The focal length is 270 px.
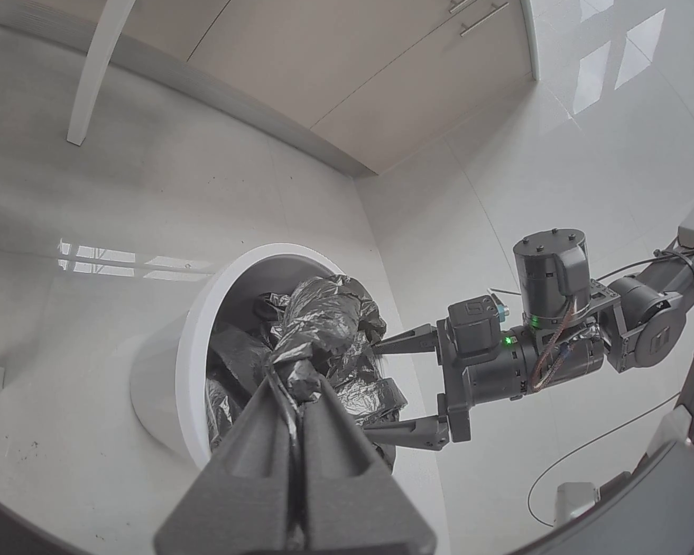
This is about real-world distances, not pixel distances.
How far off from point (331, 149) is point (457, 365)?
0.85 meters

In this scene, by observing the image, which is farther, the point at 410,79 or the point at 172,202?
the point at 410,79

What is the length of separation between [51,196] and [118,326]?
0.21 m

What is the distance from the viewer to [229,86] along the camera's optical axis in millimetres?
517

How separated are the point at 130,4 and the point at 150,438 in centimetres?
52.7

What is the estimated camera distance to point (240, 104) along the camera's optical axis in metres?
0.59

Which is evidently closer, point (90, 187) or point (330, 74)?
point (90, 187)

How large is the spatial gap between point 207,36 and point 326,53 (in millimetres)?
258

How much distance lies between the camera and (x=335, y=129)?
724 mm

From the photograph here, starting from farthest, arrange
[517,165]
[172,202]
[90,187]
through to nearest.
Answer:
[517,165] → [172,202] → [90,187]

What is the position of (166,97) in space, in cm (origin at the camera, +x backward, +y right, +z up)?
(-44.5, -39.7, 40.1)

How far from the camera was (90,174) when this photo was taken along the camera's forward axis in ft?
0.94

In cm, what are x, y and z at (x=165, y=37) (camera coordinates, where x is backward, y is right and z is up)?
(-31.0, -31.9, 43.7)

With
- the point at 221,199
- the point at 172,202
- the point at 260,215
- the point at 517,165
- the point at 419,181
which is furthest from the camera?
the point at 419,181

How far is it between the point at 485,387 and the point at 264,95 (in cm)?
67.4

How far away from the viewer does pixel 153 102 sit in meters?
0.41

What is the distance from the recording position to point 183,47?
0.34m

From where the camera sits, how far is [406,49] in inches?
20.34

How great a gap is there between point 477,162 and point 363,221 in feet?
1.48

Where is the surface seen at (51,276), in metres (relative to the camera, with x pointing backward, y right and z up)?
(-0.223, -0.365, -0.017)

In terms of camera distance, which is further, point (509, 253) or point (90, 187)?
point (509, 253)

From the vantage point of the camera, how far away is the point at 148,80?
41.0 centimetres

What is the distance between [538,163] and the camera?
727 mm
